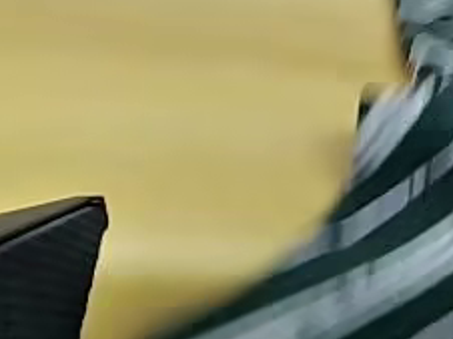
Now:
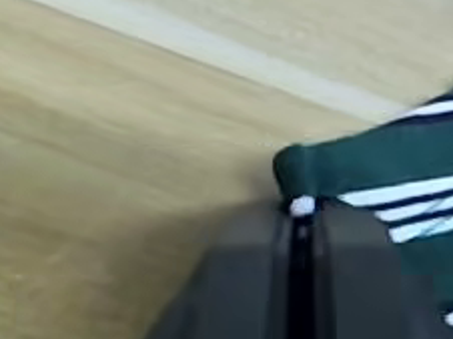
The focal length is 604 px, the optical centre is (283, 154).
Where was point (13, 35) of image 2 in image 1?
out of view
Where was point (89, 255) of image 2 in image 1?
out of view
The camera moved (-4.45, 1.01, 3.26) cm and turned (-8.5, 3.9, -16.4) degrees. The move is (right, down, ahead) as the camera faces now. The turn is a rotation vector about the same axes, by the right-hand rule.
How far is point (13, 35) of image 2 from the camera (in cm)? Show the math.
In image 1: out of view, so can't triangulate
Depth ~ 9.9 cm
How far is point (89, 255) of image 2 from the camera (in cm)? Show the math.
In image 1: out of view, so can't triangulate
Depth ~ 8.7 cm
